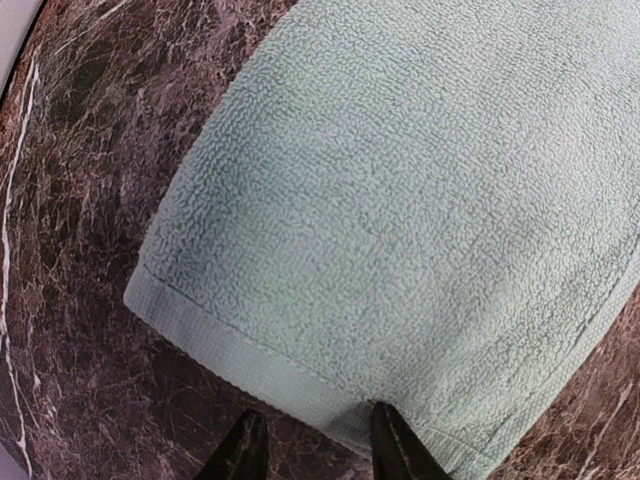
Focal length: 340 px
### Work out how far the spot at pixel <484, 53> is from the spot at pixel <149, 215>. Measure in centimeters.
approx. 11.5cm

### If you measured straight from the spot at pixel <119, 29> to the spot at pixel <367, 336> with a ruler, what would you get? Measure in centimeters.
approx. 14.7cm

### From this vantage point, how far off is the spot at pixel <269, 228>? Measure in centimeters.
approx. 9.0cm

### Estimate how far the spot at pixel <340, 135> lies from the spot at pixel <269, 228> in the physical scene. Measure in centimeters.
approx. 3.1cm

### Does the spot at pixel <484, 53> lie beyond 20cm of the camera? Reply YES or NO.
NO

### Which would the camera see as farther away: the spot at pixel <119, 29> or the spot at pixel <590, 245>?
the spot at pixel <119, 29>

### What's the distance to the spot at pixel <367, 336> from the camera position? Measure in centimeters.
approx. 8.9cm

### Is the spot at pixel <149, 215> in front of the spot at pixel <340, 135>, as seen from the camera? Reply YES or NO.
NO

